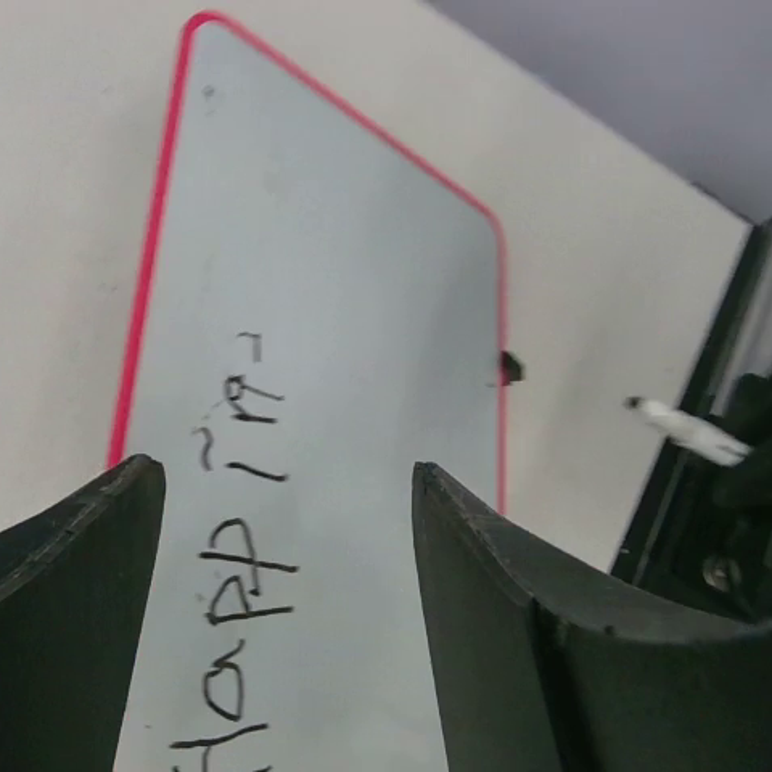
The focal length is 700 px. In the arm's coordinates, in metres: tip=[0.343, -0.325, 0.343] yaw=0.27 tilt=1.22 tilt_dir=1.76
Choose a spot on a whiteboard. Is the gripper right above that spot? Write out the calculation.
Whiteboard: at (317, 320)
Where the gripper would land: (206, 554)
Gap right in the image ≈ 0.056 m
Gap up in the image ≈ 0.133 m
Image right, in the arm's axes = (cos(yaw), sin(yaw)) = (cos(0.27), sin(0.27)) = (0.964, 0.267)
Image up, in the arm's axes = (-sin(yaw), cos(yaw)) = (-0.267, 0.964)
Move = gap right * image right + gap up * image up = 0.056 * (0.964, 0.267) + 0.133 * (-0.267, 0.964) = (0.018, 0.143) m
New position = tip + move = (0.343, -0.325) + (0.018, 0.143) = (0.361, -0.182) m
Length of the move = sqrt(0.018^2 + 0.143^2) = 0.144 m
Lined up (within 0.02 m)? 0.144 >= 0.02, so no
